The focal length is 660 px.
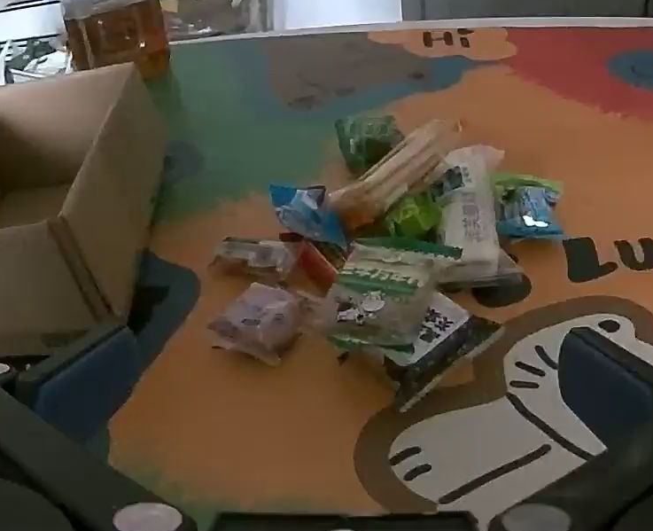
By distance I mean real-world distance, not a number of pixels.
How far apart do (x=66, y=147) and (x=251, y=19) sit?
1.56 meters

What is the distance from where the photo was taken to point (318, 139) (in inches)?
21.34

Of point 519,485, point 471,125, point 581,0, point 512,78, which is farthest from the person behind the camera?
point 581,0

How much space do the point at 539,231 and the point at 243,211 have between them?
0.692 ft

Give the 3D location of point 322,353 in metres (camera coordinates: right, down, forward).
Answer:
(-0.002, 0.049, 0.371)

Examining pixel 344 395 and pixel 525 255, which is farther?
pixel 525 255

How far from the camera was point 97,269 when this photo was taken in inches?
13.62

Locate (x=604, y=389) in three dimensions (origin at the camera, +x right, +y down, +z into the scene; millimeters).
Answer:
(47, 22, 105)

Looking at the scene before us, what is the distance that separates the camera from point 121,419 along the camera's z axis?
1.144 ft

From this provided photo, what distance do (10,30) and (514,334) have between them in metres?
2.48

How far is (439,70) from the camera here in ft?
2.01

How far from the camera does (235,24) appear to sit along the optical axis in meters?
1.85

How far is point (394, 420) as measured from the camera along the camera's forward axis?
13.07 inches

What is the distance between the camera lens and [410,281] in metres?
0.33

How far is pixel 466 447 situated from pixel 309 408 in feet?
0.28

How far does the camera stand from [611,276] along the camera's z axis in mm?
384

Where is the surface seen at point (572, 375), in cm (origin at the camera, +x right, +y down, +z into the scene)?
(4.6, 2.2, 11.8)

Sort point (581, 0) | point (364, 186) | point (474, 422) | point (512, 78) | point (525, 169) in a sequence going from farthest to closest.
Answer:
1. point (581, 0)
2. point (512, 78)
3. point (525, 169)
4. point (364, 186)
5. point (474, 422)

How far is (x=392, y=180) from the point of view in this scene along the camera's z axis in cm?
40.7

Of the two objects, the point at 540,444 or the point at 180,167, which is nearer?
the point at 540,444

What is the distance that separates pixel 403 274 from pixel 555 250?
0.13 meters

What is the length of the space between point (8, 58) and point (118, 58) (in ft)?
5.04

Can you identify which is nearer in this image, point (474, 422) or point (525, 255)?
point (474, 422)
